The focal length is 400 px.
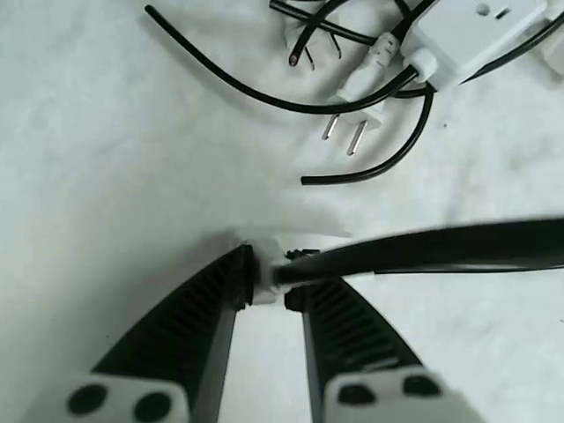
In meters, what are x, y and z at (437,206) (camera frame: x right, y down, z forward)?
(0.067, 0.000, 0.168)

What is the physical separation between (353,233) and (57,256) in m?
0.122

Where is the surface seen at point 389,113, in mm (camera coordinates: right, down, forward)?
(48, -40, 173)

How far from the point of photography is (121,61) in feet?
0.573

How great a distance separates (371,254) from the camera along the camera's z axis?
77 millimetres

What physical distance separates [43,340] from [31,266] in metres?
0.030

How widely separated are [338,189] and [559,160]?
9.5cm

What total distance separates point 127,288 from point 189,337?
0.265 ft

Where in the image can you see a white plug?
(261, 280)

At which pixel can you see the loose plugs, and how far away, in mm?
[357, 123], 171 mm

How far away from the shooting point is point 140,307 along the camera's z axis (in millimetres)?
162

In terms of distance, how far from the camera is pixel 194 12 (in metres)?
0.178

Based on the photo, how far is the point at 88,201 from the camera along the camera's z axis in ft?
0.549

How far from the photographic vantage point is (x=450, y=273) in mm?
165

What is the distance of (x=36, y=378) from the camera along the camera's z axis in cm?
15.9

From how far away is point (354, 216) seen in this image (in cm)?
16.8
